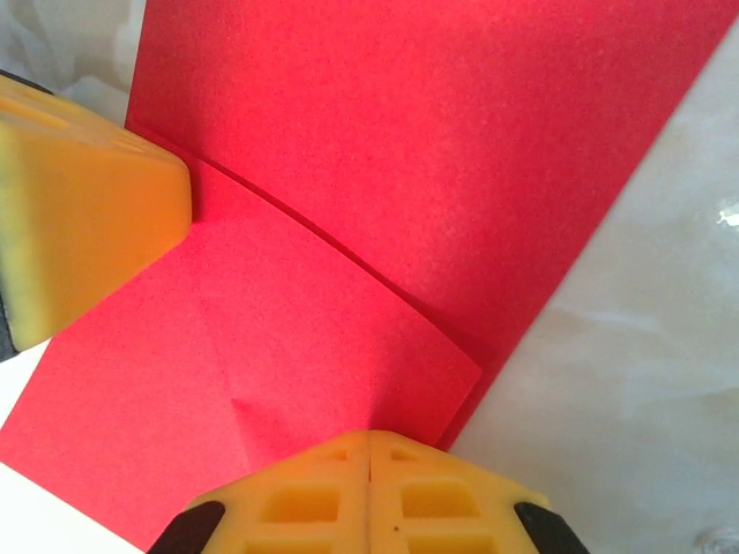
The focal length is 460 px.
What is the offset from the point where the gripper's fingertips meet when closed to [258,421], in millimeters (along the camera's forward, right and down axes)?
(10, -26, -3)

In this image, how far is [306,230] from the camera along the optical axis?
8.6cm

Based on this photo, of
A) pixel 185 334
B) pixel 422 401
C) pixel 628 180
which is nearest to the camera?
pixel 628 180

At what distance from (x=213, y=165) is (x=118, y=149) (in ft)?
0.07

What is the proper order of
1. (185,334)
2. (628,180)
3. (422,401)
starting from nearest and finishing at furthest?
(628,180), (422,401), (185,334)

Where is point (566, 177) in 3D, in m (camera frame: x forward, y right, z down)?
(0.067, 0.029, -0.015)

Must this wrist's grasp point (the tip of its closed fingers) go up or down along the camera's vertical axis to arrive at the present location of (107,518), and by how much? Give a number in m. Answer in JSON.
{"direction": "down", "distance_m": 0.038}

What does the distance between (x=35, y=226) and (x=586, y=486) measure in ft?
0.31

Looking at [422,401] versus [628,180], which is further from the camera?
[422,401]

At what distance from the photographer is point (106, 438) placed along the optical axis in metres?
0.13

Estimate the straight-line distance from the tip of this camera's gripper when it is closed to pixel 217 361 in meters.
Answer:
0.04

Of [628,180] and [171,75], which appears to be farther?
[171,75]

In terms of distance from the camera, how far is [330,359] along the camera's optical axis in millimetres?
91

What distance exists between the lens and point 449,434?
8.5 centimetres

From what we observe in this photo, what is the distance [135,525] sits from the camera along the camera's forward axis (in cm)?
13.4

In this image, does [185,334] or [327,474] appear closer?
[327,474]

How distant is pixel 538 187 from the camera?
2.71 inches

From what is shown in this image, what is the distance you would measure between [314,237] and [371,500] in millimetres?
46

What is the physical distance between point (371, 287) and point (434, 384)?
0.84 inches

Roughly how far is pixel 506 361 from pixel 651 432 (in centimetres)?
2.4

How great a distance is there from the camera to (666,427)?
0.07 metres

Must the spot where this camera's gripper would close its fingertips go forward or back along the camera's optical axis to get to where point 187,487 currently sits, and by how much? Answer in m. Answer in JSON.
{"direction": "forward", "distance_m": 0.026}

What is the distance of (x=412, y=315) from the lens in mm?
82

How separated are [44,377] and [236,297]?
7.9 centimetres

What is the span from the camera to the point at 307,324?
0.300 ft

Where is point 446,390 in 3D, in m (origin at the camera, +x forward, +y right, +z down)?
(0.083, 0.014, 0.020)

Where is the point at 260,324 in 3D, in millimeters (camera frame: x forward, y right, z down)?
(96, -23, 9)
